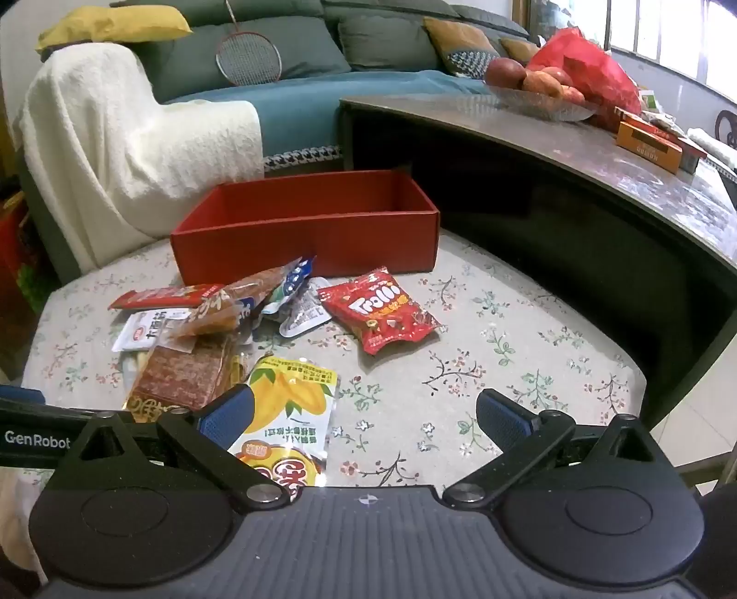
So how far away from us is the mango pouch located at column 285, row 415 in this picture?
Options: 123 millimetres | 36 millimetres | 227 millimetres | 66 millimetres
227 millimetres

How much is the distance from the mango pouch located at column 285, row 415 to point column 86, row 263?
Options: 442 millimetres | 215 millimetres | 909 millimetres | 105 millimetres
442 millimetres

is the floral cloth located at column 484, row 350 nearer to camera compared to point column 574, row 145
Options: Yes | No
Yes

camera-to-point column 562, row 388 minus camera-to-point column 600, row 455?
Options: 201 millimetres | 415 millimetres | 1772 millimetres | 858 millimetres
201 millimetres

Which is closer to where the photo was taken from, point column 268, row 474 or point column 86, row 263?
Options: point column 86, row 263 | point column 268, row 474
point column 268, row 474

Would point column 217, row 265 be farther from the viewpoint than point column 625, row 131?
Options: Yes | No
No

